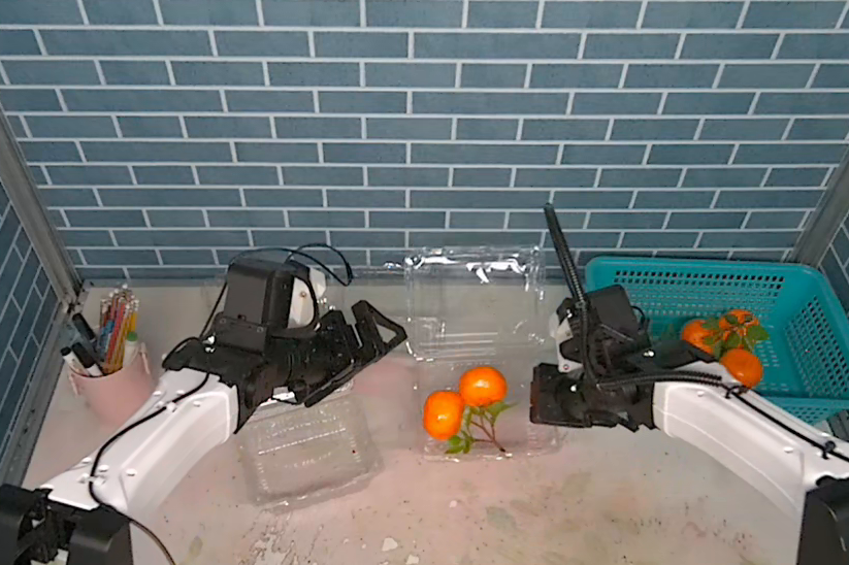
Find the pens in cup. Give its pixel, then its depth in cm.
(99, 350), 100.1 cm
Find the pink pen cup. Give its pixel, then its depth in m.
(104, 395), 1.009 m
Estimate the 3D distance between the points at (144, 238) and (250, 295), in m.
0.59
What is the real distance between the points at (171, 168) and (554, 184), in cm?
55.8
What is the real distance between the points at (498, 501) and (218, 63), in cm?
67.3
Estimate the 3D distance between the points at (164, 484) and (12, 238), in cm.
73.4
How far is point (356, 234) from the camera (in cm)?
119.8
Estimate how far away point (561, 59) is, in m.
0.97
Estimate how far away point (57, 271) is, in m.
1.22
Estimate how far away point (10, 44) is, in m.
0.95
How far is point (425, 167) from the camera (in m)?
1.10
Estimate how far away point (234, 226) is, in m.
1.18
